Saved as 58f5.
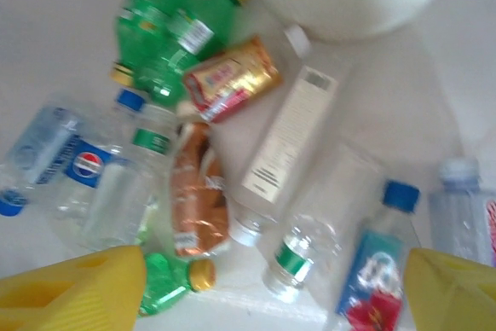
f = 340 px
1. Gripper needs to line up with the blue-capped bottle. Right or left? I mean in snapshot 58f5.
left
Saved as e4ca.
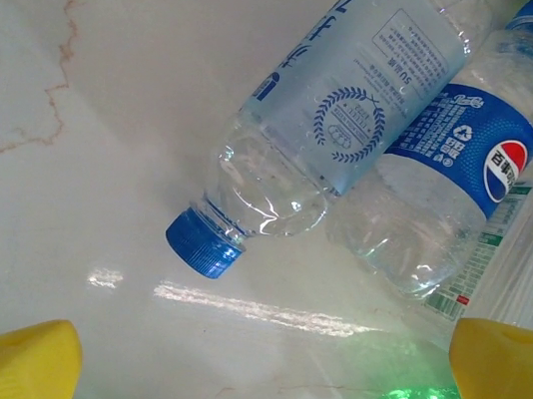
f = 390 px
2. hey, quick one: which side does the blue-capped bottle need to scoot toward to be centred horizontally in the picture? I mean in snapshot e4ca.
left
